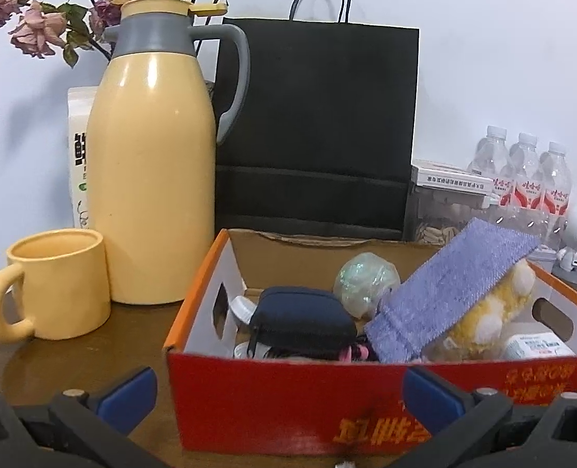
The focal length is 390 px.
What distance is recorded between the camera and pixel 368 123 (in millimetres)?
452

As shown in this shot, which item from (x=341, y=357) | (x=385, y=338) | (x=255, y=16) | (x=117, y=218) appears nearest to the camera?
(x=341, y=357)

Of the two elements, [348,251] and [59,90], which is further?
[59,90]

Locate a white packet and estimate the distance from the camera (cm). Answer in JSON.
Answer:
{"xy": [537, 345], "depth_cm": 23.6}

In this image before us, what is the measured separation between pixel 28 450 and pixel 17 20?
81.3 centimetres

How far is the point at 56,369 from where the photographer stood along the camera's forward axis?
0.244m

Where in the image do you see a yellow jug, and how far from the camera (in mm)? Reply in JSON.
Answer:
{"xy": [151, 157], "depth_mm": 330}

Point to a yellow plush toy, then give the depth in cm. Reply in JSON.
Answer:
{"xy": [490, 317], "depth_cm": 23.5}

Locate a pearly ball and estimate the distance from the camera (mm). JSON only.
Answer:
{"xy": [364, 278], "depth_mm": 340}

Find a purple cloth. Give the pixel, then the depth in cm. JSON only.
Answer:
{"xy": [444, 291], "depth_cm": 26.0}

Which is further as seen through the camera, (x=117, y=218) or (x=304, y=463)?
(x=117, y=218)

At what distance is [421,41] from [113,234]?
51.0cm

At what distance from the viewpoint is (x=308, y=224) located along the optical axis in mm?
486

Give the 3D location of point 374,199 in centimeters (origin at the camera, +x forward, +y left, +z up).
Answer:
(47.1, -10.7, 4.4)

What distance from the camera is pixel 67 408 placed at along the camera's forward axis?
7.6 cm

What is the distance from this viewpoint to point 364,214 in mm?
478

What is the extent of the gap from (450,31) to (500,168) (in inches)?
9.05

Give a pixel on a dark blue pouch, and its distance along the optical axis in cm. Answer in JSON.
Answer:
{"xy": [304, 320], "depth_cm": 24.0}

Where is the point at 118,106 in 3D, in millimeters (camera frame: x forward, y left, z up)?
(317, 154, 121)

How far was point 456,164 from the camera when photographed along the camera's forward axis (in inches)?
22.36

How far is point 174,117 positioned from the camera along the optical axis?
33.3 cm

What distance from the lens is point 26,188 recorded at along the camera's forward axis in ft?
1.992

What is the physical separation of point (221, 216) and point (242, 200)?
0.035m
